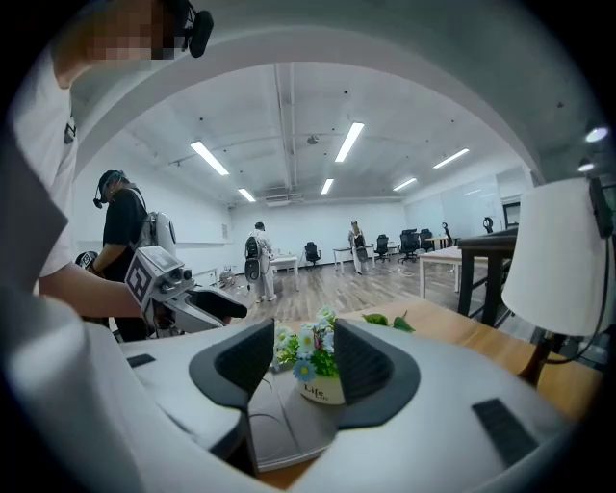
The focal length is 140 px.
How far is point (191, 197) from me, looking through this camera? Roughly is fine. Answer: Close to 327 cm.
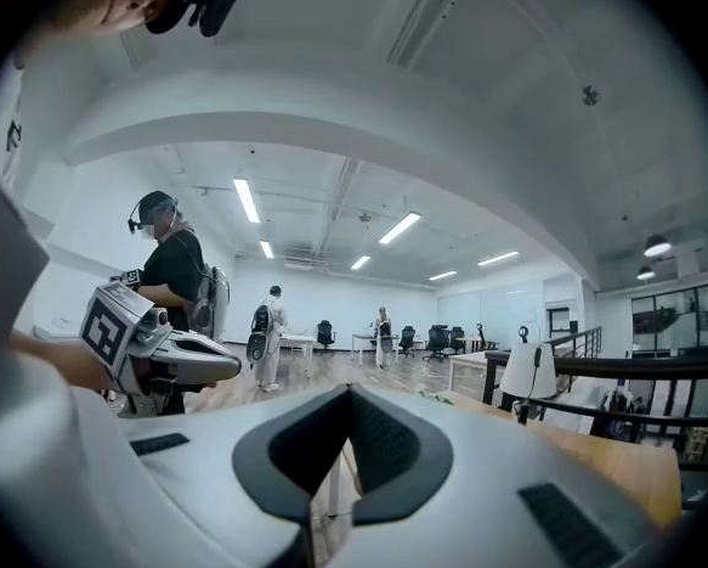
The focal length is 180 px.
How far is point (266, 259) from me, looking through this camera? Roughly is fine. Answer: Close to 562 cm.
